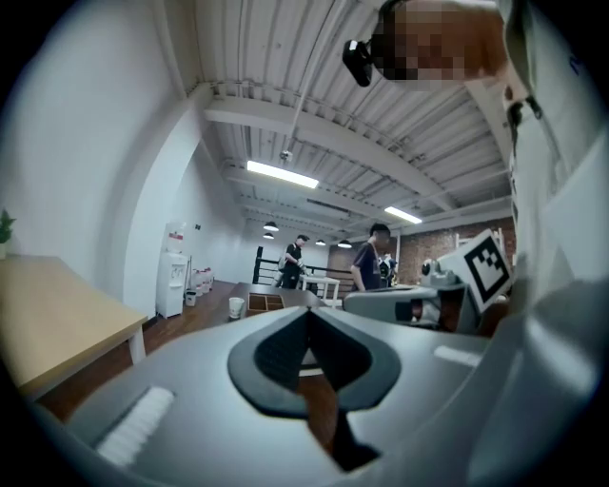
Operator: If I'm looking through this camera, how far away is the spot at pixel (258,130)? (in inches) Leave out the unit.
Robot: 75.5
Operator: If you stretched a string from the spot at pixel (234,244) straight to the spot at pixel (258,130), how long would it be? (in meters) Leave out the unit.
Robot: 3.675
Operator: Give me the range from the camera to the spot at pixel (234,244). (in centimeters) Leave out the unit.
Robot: 459.2
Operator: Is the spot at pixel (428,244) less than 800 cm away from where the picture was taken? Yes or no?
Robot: yes
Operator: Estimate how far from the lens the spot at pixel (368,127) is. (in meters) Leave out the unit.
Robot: 1.552
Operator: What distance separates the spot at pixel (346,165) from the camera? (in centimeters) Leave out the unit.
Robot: 249.5
